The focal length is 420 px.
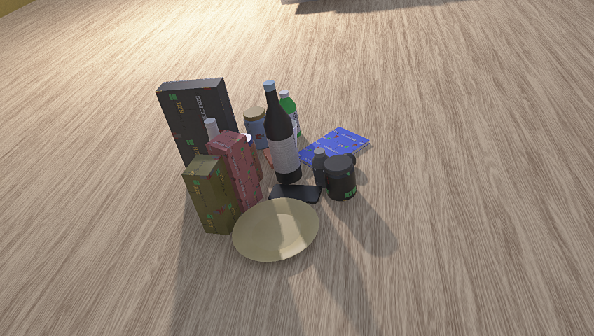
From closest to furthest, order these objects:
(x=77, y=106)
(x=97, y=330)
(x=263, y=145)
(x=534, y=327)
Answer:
1. (x=534, y=327)
2. (x=97, y=330)
3. (x=263, y=145)
4. (x=77, y=106)

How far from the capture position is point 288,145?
1.14 metres

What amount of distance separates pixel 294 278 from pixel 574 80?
1.16 metres

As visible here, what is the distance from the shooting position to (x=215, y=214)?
3.440 feet

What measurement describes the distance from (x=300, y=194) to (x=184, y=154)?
0.39m

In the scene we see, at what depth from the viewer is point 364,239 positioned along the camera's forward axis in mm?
1001

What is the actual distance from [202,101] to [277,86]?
2.045 feet

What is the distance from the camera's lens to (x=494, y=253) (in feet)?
2.98

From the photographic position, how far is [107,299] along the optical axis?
3.221ft

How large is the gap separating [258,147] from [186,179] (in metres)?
0.41

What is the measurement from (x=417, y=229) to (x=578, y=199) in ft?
1.24

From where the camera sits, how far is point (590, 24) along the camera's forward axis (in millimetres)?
1717

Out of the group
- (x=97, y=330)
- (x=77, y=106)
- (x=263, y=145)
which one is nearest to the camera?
(x=97, y=330)

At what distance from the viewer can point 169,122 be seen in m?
1.22

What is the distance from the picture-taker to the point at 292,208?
43.79 inches

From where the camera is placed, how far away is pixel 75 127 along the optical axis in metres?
1.74

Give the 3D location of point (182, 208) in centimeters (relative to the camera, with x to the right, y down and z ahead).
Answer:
(-32.5, 11.4, 120.5)

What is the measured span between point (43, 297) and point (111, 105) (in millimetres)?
1041

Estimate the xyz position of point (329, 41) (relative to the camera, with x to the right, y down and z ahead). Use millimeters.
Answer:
(156, -604, 2029)

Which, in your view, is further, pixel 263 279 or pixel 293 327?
pixel 263 279

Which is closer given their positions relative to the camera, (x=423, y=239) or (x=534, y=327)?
(x=534, y=327)

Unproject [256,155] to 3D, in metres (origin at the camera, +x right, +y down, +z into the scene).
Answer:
(-0.113, -0.036, 1.197)
